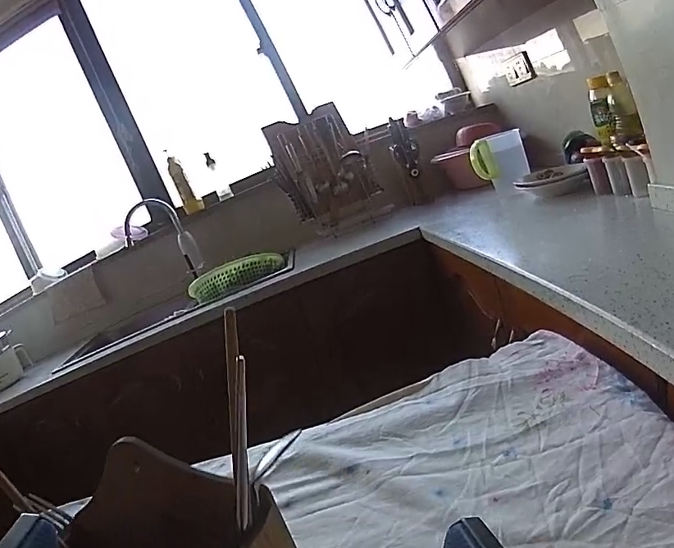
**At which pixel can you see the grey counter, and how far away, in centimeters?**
(646, 290), 44 cm

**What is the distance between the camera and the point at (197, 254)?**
Approximately 160 cm.

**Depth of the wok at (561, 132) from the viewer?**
I can't see the wok here.

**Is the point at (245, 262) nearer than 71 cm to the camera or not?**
no

